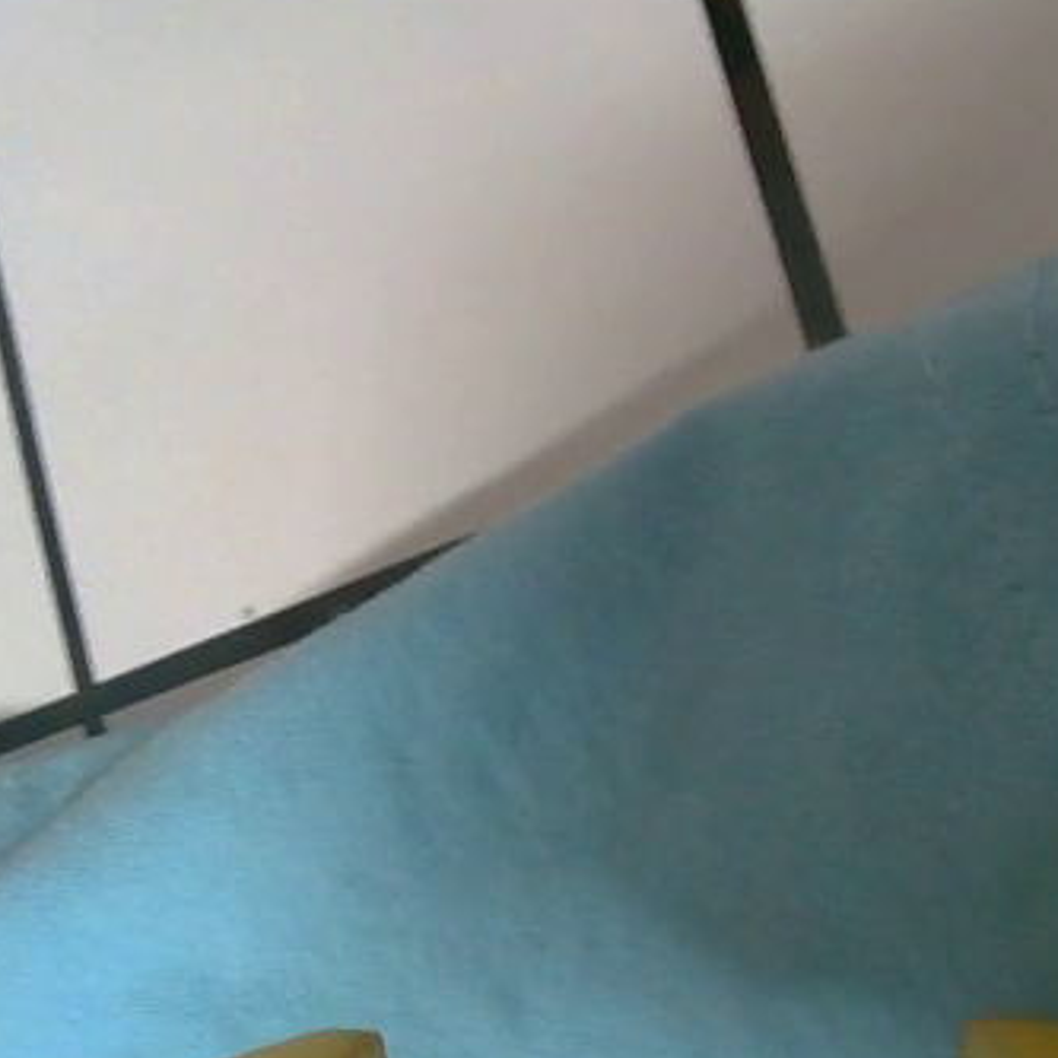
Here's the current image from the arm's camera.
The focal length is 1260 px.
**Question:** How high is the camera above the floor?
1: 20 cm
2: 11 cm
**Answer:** 2

